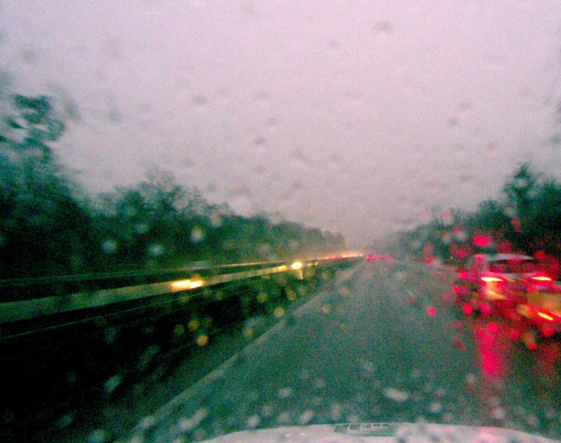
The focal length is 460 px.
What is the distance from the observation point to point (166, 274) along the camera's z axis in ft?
31.2

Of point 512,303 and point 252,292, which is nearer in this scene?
point 512,303

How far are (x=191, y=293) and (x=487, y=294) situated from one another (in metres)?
6.89

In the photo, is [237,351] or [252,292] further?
[252,292]

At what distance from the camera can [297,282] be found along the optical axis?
60.1 feet

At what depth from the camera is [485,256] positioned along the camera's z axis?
9473mm

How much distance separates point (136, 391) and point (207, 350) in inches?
87.2

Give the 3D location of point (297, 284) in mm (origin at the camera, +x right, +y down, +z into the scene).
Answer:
(721, 2543, 18489)

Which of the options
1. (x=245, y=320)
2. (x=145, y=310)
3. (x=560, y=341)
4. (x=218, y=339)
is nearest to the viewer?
(x=560, y=341)

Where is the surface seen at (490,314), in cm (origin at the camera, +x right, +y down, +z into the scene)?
(461, 202, 930)

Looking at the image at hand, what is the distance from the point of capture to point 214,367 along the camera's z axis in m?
6.48

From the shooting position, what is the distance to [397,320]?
9879 mm

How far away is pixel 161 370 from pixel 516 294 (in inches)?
287

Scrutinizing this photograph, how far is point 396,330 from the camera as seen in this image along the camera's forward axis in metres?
8.58

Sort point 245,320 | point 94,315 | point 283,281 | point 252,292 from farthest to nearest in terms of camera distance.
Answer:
point 283,281 → point 252,292 → point 245,320 → point 94,315

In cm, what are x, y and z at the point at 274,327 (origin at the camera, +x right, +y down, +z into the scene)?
(-9, 223, 974)

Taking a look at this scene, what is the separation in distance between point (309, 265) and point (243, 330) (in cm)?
2147

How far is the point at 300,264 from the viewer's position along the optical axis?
89.4 feet

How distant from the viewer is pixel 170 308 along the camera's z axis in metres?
8.64

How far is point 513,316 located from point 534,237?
5.89 feet

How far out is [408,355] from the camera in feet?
20.7

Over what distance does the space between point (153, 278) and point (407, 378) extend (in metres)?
5.33
